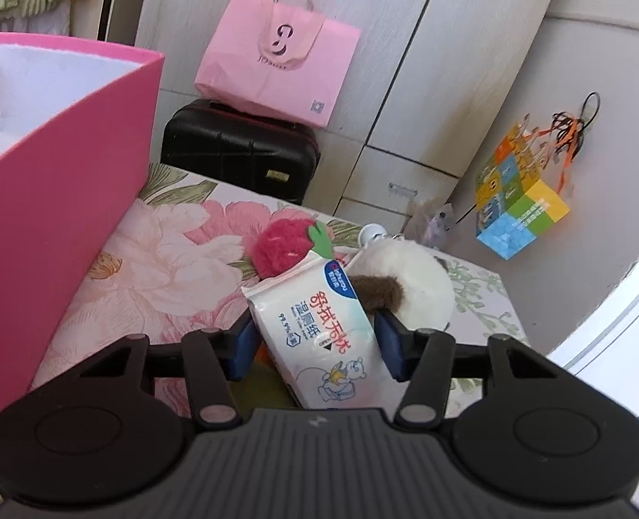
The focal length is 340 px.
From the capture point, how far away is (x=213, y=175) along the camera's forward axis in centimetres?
69.7

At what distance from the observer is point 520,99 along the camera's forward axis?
30.28 inches

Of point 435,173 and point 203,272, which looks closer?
point 203,272

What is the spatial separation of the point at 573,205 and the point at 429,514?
721 millimetres

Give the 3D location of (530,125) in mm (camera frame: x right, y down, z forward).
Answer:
(475, -291, 614)

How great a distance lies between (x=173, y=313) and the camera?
183mm

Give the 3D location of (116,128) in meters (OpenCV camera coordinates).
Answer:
(-0.113, -0.071, 0.155)

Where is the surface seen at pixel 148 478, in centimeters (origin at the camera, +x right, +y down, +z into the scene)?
(-2.8, 3.7, 4.3)

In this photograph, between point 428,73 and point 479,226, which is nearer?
point 479,226

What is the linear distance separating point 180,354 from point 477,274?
0.329 meters

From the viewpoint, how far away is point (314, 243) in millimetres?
216

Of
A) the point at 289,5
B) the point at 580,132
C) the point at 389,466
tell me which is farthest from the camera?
the point at 289,5

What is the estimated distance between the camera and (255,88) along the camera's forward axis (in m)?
0.647

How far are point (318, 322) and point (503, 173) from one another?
2.297ft

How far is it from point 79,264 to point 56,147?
0.080 m

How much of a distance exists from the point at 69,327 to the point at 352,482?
0.172 meters

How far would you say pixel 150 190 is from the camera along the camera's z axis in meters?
0.247

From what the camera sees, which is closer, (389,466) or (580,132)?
(389,466)

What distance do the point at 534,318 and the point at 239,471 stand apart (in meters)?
0.709

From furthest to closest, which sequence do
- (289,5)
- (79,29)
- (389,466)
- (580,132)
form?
(79,29) > (289,5) > (580,132) > (389,466)

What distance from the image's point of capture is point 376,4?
64.2 centimetres

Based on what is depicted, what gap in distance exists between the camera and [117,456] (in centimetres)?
4.6

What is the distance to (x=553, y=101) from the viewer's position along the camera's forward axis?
63.9cm
